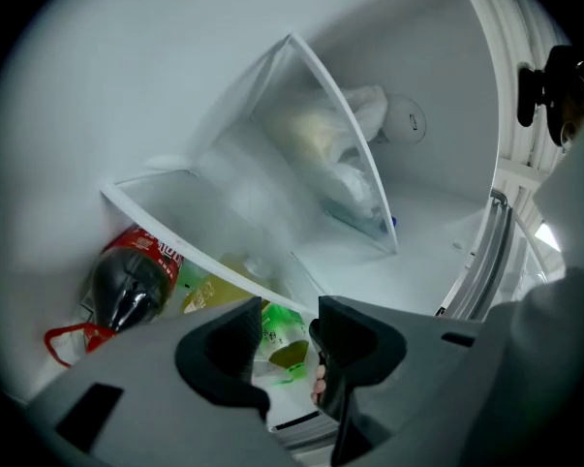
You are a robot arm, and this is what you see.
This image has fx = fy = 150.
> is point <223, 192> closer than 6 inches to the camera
no
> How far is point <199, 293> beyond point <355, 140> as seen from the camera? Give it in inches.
2.4 inches farther.
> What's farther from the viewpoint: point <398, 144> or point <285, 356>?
Point <398, 144> is further.
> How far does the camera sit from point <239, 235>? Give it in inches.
Looks like 16.2 inches.
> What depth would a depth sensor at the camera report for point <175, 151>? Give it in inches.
It's roughly 5.7 inches from the lens.
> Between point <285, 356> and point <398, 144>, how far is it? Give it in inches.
They're about 21.4 inches apart.
